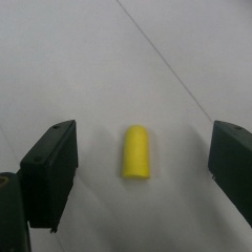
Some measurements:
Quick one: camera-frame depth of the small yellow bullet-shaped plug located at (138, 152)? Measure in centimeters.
The camera is 10.1 cm from the small yellow bullet-shaped plug located at (138, 152).
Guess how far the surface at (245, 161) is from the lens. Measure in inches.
Depth: 2.8 in.
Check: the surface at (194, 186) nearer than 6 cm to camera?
No.
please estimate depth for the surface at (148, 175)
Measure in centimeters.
About 10.0 cm.
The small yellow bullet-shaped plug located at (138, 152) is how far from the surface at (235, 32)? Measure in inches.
Approximately 3.7 in.
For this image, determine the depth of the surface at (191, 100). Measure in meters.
Its depth is about 0.120 m.
